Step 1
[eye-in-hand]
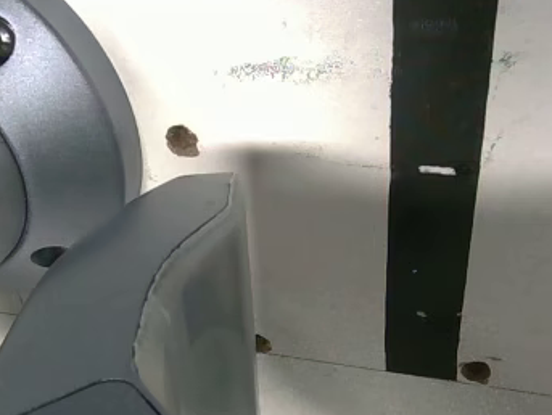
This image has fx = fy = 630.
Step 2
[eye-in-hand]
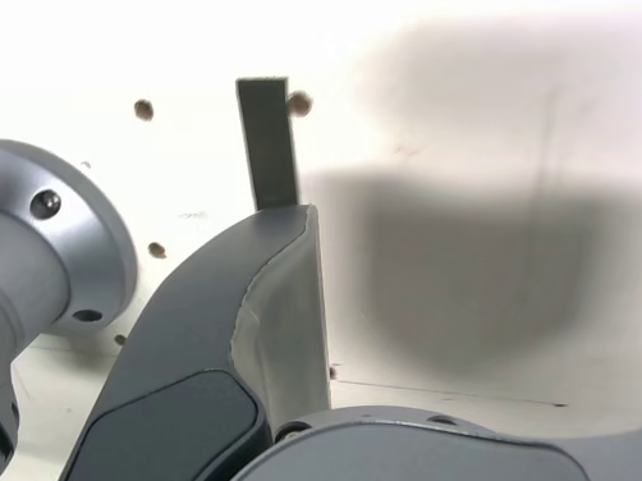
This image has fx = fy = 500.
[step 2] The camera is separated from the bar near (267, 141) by 19.6 cm.
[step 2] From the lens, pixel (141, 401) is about 7.1 cm away.
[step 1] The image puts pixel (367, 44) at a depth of 13.6 cm.
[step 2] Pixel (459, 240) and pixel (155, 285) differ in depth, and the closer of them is pixel (459, 240).
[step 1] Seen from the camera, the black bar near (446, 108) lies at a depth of 14.0 cm.
